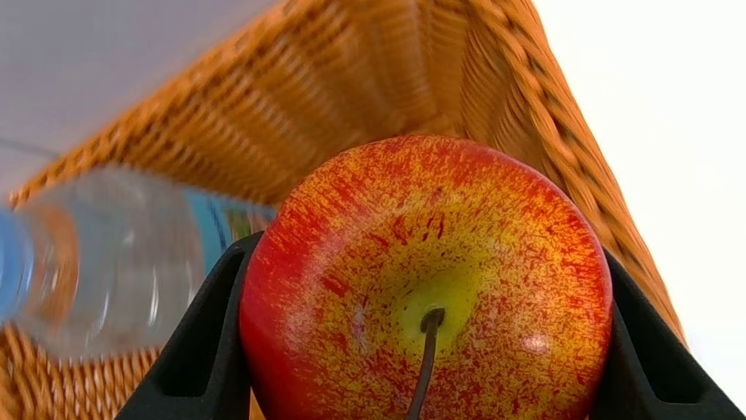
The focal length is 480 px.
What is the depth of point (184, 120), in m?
0.219
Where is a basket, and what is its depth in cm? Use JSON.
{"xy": [350, 96], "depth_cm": 23.2}
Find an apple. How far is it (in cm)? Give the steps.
Position in the image: (424, 318)
Edge pixels: (241, 303), (607, 346)
Apparent size = sqrt((607 - 241)^2 + (346 - 303)^2) = 369 px
Physical size ≈ 7.0 cm
Distance = focal length * physical size / apparent size = 480 * 7.0 / 369 = 9.1 cm
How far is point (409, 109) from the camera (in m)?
0.250
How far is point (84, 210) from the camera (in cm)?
13.1
